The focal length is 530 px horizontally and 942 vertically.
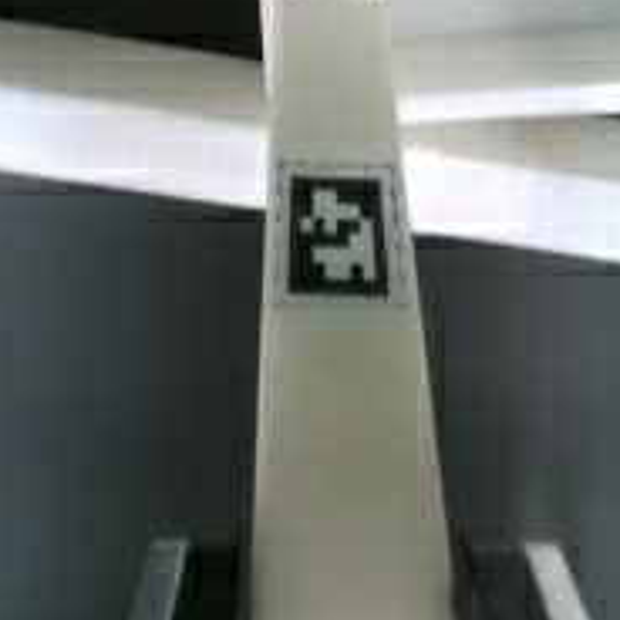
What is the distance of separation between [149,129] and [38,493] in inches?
7.28

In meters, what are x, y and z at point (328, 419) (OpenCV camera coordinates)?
(0.003, 0.010, 0.084)

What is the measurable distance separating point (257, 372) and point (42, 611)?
0.633ft

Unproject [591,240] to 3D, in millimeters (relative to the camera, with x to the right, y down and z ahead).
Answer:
(111, -15, 209)

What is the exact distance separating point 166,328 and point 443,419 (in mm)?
148

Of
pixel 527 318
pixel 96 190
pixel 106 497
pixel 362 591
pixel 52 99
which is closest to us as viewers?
pixel 362 591

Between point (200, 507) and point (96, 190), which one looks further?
point (200, 507)

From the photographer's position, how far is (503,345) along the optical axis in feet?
0.884

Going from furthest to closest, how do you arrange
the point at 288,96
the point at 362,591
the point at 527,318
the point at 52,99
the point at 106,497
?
the point at 106,497
the point at 527,318
the point at 52,99
the point at 288,96
the point at 362,591

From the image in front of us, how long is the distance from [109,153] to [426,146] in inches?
4.60

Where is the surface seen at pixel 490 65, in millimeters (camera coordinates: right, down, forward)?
(67, -51, 198)

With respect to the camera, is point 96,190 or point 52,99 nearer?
point 52,99

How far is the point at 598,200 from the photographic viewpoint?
0.204 meters

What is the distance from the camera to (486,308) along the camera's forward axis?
0.261 meters

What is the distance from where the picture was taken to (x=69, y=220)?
0.246 m

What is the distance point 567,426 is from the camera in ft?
0.952

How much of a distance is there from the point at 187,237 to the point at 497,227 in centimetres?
13.7

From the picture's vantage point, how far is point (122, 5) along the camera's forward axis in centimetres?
20.9

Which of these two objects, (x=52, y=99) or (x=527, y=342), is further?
(x=527, y=342)

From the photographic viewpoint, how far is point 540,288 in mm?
257

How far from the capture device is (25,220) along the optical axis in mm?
246

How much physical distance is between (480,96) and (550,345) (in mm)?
114

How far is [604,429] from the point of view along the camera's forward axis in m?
0.291
